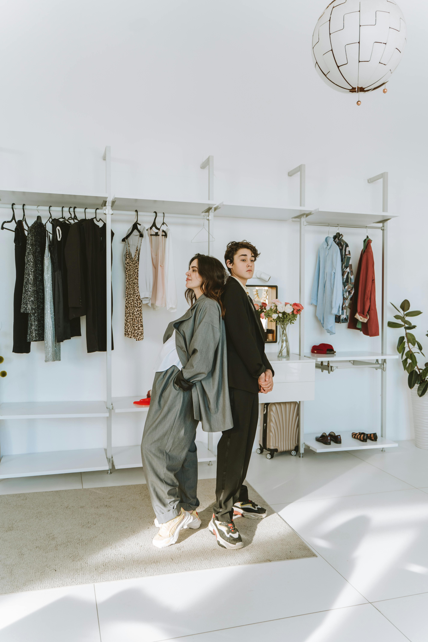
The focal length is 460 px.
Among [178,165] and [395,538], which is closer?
[395,538]

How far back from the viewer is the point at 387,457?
4094mm

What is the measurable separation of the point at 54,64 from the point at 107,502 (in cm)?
340

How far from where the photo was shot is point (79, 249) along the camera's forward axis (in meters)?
3.42

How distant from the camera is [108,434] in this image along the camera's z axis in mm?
3582

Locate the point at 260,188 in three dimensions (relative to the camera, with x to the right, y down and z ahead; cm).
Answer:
(43, -123, 426)

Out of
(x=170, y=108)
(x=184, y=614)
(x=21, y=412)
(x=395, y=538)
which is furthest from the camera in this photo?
(x=170, y=108)

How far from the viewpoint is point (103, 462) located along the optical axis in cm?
351

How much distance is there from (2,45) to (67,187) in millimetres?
1178

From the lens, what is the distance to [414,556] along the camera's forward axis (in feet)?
7.95

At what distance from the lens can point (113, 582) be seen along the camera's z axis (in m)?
2.15

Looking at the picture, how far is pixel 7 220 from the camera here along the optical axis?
3654mm

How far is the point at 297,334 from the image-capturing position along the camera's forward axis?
4375 mm

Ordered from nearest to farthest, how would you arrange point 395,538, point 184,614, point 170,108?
point 184,614, point 395,538, point 170,108

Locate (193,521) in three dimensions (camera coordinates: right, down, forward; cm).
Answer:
(-12, 115, 265)

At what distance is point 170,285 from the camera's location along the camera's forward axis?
371 cm

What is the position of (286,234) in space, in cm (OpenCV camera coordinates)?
(69, -81, 434)

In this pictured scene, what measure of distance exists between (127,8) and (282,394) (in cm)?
345

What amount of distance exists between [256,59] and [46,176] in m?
2.18

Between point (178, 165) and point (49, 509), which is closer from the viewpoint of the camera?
point (49, 509)

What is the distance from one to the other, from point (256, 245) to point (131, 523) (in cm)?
260

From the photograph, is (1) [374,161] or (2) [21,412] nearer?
(2) [21,412]

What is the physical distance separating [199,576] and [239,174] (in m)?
3.25
